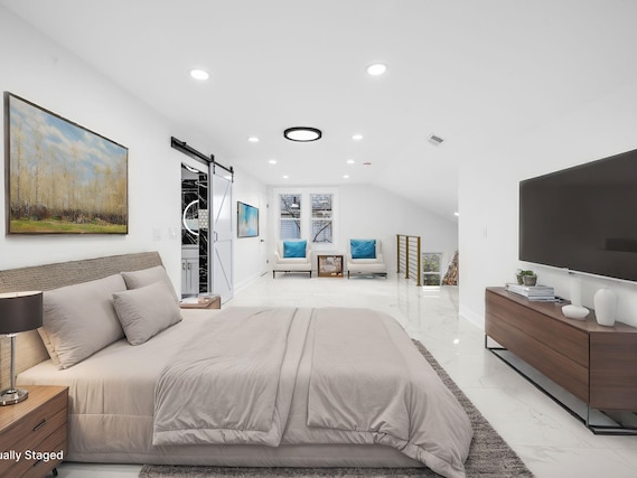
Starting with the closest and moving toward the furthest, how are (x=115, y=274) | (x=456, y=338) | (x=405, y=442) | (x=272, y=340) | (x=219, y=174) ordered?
(x=405, y=442)
(x=272, y=340)
(x=115, y=274)
(x=456, y=338)
(x=219, y=174)

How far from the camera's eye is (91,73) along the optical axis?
256 cm

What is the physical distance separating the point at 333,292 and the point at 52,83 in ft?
16.9

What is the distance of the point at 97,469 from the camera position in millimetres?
1759

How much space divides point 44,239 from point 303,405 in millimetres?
1914

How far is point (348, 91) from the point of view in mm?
2986

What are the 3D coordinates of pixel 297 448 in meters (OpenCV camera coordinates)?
(-0.11, 1.05, 1.71)

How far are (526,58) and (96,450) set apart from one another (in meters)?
3.45

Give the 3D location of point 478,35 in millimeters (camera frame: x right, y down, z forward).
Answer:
(964, -1227, 2049)

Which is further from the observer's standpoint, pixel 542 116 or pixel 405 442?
pixel 542 116

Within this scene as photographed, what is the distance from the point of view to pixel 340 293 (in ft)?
20.9

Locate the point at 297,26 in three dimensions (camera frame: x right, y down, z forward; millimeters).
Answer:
(-128, -1279, 2047)

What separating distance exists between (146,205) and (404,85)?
8.59 feet

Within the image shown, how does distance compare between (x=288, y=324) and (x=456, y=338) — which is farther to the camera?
(x=456, y=338)

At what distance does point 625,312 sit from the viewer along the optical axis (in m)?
2.25

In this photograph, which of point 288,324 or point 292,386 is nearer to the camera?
point 292,386

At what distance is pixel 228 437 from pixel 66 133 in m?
2.18

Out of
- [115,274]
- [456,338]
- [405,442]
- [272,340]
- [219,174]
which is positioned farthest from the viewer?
[219,174]

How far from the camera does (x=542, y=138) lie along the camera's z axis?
309 centimetres

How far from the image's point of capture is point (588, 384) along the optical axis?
2.04 metres

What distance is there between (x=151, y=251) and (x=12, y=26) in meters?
1.97

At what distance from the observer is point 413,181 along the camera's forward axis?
6931 millimetres

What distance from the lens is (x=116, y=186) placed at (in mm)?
2823
